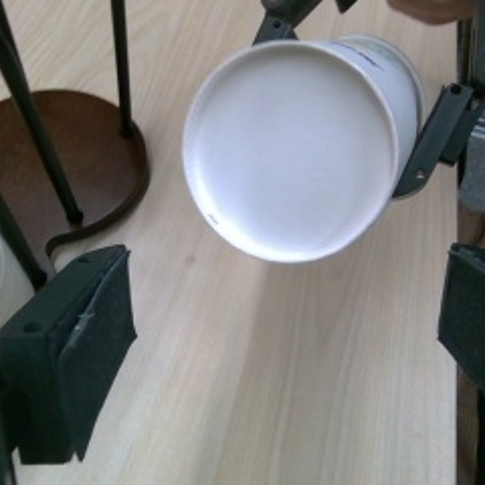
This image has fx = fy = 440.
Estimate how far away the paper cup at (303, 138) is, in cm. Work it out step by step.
Physical size ~ 5.1 cm
Opposite edges: (303, 43), (303, 259)
Size in pixels = 259 - 43 = 216 px
Distance = focal length * physical size / size in pixels = 440 * 5.1 / 216 = 10.4 cm
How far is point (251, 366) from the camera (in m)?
0.213
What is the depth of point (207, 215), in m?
0.117
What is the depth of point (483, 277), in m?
0.082
